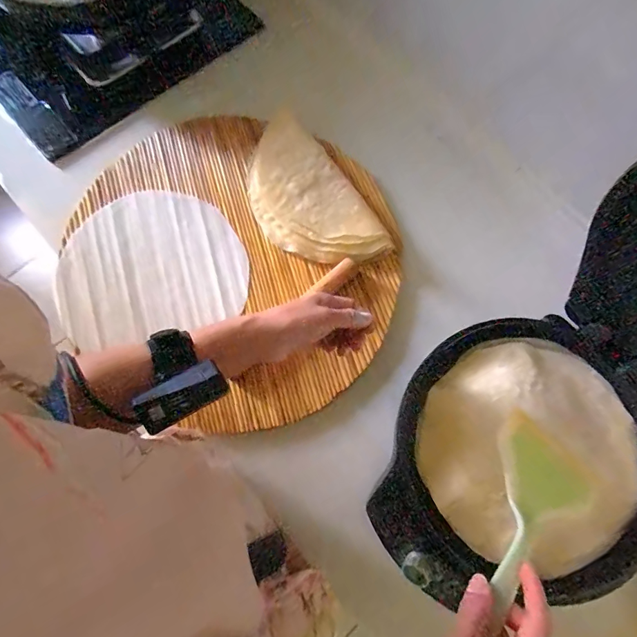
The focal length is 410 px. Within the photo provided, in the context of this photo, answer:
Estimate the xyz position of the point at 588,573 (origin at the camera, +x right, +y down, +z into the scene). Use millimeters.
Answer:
(279, 263, 423)

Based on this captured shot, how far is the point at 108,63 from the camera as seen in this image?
0.642 meters

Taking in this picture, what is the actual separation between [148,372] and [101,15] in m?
0.527

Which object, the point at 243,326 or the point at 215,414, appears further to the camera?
the point at 215,414

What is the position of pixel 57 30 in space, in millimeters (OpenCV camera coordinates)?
(-362, -400, 568)

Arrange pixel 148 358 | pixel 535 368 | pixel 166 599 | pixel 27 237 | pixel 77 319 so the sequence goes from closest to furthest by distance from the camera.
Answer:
pixel 166 599
pixel 148 358
pixel 535 368
pixel 77 319
pixel 27 237

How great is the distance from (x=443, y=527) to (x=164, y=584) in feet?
0.989

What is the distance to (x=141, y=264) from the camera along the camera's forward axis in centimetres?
54.3

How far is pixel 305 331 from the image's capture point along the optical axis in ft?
1.250

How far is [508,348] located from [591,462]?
0.144m

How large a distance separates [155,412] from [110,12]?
0.561m

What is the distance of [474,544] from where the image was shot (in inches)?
16.39

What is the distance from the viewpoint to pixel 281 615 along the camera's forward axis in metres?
0.370

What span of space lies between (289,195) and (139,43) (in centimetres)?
34.9

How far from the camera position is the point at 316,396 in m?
0.502

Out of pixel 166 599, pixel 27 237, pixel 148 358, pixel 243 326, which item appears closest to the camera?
pixel 166 599

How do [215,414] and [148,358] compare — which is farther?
[215,414]

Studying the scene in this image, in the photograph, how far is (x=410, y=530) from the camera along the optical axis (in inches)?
17.30

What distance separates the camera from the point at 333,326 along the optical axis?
1.280 feet

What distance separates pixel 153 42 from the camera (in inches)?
25.01

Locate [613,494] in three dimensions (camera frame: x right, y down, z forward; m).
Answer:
(0.314, 0.188, 0.437)

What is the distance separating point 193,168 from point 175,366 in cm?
38.2

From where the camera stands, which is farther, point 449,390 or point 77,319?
point 77,319
